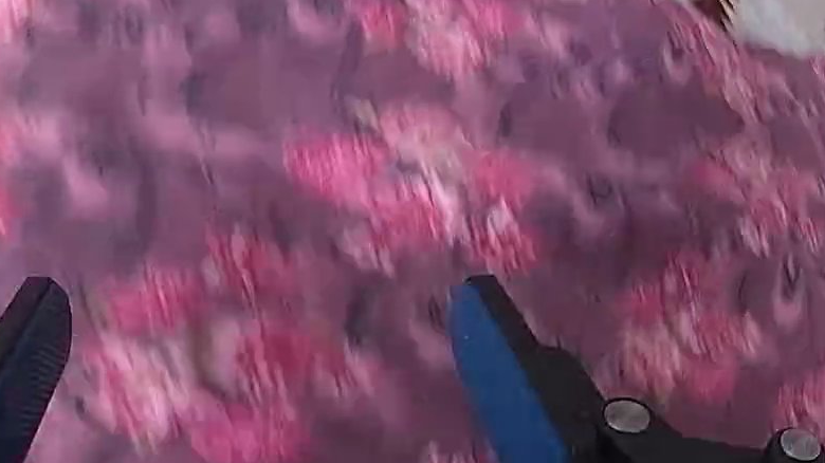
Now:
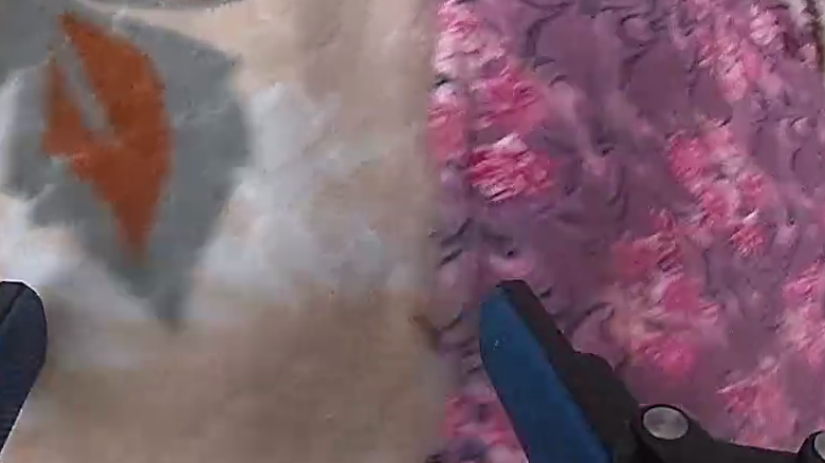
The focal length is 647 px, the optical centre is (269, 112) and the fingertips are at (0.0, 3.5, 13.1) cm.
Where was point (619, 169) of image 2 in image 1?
[141, 191]
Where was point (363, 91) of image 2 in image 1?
out of view
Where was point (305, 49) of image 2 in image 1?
out of view
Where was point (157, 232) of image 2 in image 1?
out of view
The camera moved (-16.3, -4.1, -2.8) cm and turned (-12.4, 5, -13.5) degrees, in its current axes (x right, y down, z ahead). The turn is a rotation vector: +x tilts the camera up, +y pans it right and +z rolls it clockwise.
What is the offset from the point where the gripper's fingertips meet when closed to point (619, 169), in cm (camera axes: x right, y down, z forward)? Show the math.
Same point in image 1: (141, 191)
Lens distortion: too large to triangulate
Estimated depth ~ 20.2 cm
Right of the camera ~ 12.2 cm
Down from the camera ~ 2.0 cm
Offset = (right, down, depth) - fingertips = (12.2, 2.0, 20.2) - (0.0, 3.5, 13.1) = (12.2, -1.5, 7.1) cm
Would closing now pinch that exact spot? no
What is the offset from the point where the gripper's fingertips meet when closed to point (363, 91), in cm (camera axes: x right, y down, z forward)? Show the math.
Same point in image 1: out of view, so can't triangulate
Estimated depth ~ 17.2 cm
Right of the camera = (x - centre x) * depth / focal length = (363 - 269) * 17.2 / 647 = 2.5 cm
Down from the camera = (y - centre y) * depth / focal length = (91 - 112) * 17.2 / 647 = -0.6 cm
Offset = (right, down, depth) - fingertips = (2.5, -0.6, 17.2) - (0.0, 3.5, 13.1) = (2.5, -4.1, 4.1) cm
Would closing now pinch that exact spot? no
